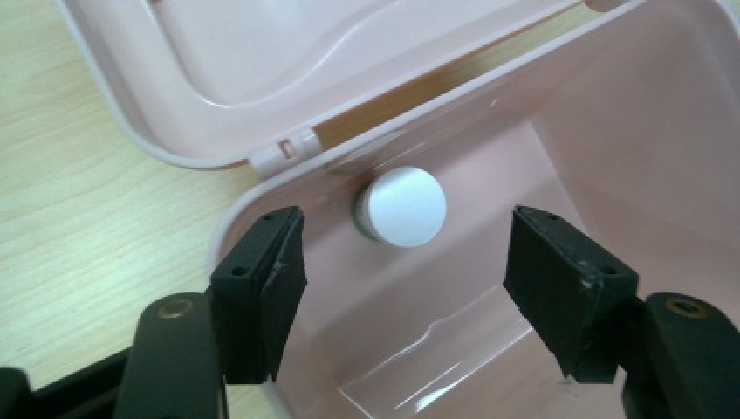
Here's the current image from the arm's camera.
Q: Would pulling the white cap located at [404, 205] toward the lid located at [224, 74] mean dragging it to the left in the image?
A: Yes
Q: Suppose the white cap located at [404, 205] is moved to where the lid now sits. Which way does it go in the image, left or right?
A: Left
